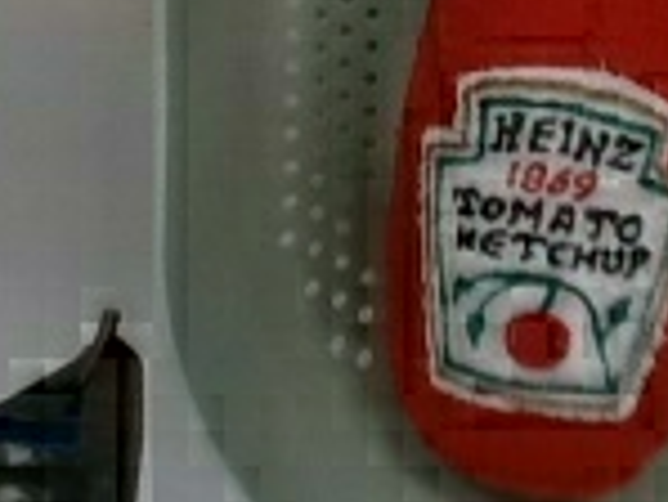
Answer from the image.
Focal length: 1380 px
Operator: What distance is the point at (47,419) from the camera at?
A) 12.9 cm
B) 7.6 cm
Robot: A
Operator: Could you estimate how far the point at (118,109) is from the camera?
A) 11.9 cm
B) 34.0 cm
C) 20.1 cm
Robot: B
Operator: Depth reading at the point at (100,73)?
A) 49.1 cm
B) 33.8 cm
Robot: B
Operator: Roughly how far is the point at (11,324) from the point at (20,257) in the actual scene, in cm?
Robot: 1.7 cm.
Operator: Give me the depth of the point at (11,324).
A) 33.7 cm
B) 10.0 cm
C) 18.3 cm
Robot: A
Operator: Let me know the depth of the point at (6,262).
A) 121.7 cm
B) 64.0 cm
C) 231.7 cm
D) 33.6 cm
Robot: D
Operator: Is the point at (20,257) nearer than 79 cm to the camera or not?
A) Yes
B) No
Robot: A
Operator: Find the distance between the point at (6,186) and the camera.
A) 21.2 cm
B) 33.5 cm
C) 13.4 cm
Robot: B
